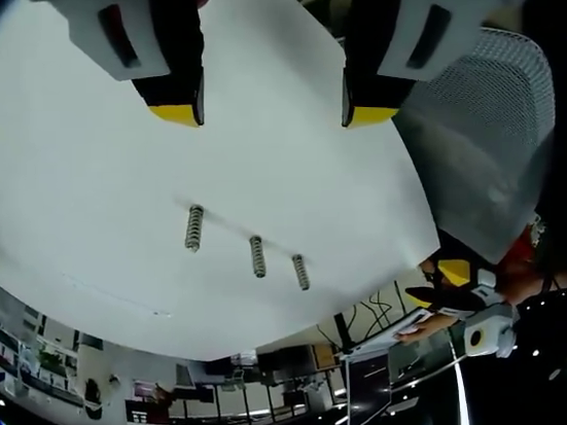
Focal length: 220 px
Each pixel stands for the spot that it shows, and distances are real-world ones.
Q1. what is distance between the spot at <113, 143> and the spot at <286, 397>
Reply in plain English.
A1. The spot at <113, 143> and the spot at <286, 397> sit about 222.4 inches from each other.

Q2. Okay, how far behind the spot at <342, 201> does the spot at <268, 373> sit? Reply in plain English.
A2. The depth gap between the spot at <342, 201> and the farther spot at <268, 373> is 156.0 inches.

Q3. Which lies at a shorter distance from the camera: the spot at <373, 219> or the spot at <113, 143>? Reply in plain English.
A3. In the comparison between the spot at <373, 219> and the spot at <113, 143>, the closer to the camera is the spot at <113, 143>.

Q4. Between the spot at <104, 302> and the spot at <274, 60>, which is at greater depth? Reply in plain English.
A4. Comparing how far the spot at <104, 302> and the spot at <274, 60> are from the camera, the farther is the spot at <104, 302>.

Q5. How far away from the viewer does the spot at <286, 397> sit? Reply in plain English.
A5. The spot at <286, 397> sits 146.5 inches from the camera.

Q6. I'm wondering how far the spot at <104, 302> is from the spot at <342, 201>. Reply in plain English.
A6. The distance of the spot at <342, 201> from the spot at <104, 302> is about 22.1 inches.

